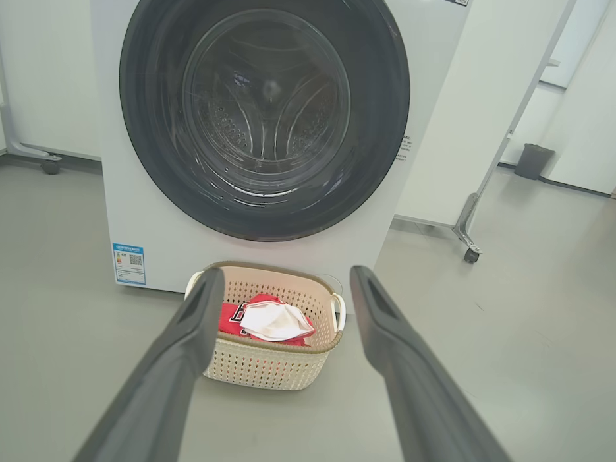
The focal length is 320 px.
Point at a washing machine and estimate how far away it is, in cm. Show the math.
Pixel: (268, 85)
Edges: (100, 142), (420, 142)
Apparent span = 420 - 100 = 320 px
Real span ~ 56.5 cm
Distance = focal length * real span / apparent span = 320 * 56.5 / 320 = 56.5 cm
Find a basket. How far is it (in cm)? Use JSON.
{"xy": [253, 363], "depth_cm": 51.8}
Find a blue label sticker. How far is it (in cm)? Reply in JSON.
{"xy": [130, 273], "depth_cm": 69.6}
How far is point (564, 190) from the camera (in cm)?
284.8
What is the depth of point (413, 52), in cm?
49.8
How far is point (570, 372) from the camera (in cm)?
80.0
